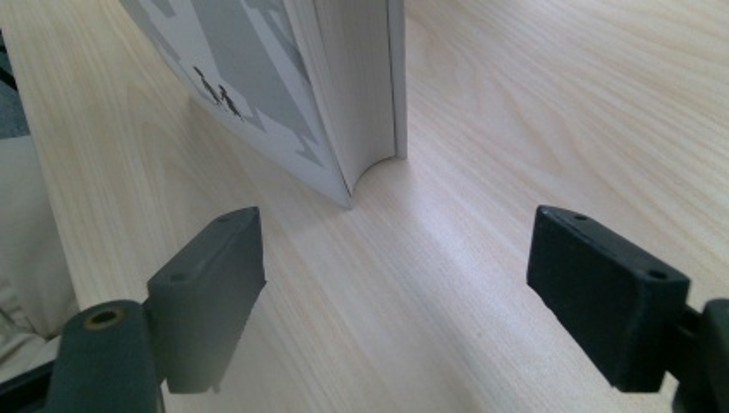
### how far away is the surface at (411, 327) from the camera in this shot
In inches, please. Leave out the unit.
6.6

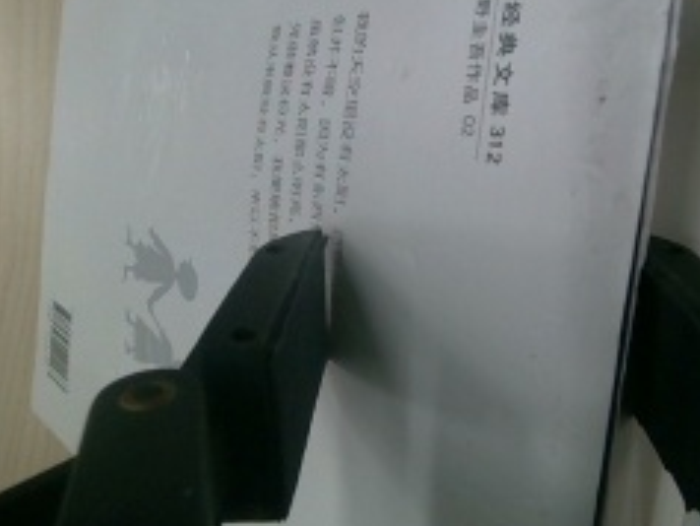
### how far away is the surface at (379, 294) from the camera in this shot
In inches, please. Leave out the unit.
4.1

